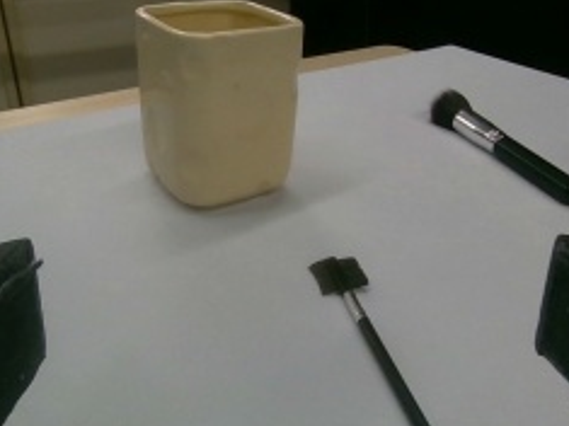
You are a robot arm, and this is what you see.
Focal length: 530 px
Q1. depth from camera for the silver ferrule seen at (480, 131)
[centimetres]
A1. 41.9 cm

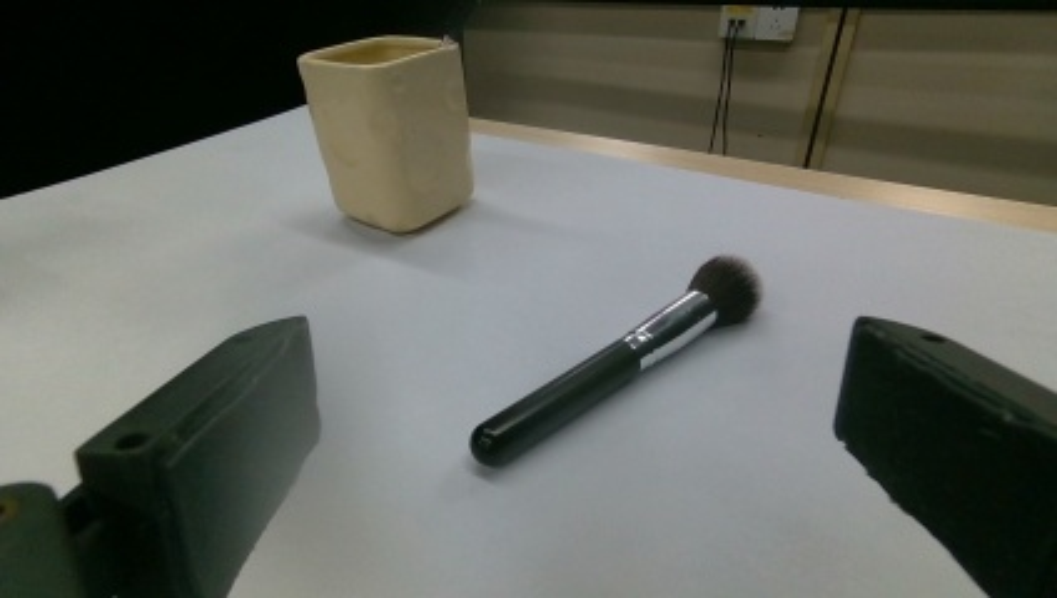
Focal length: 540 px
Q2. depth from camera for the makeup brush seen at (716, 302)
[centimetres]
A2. 25.6 cm

